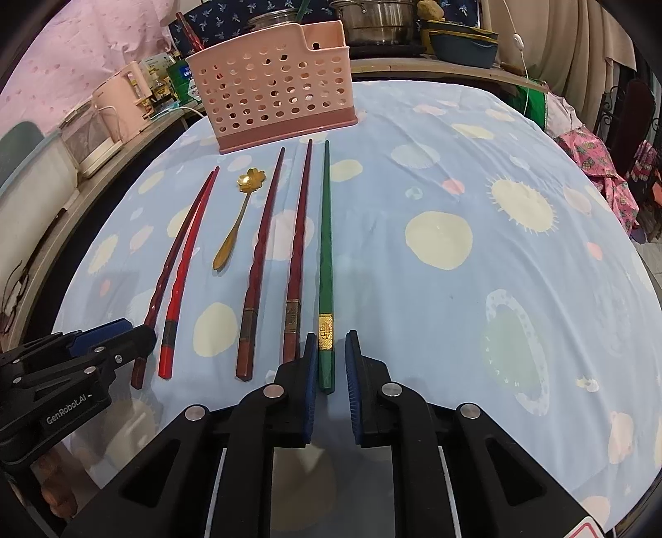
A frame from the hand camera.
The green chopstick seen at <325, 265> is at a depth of 153 mm.
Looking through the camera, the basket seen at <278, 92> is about 236 mm away.
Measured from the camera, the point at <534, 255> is 133 mm away.
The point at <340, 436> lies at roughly 99 mm from the camera.
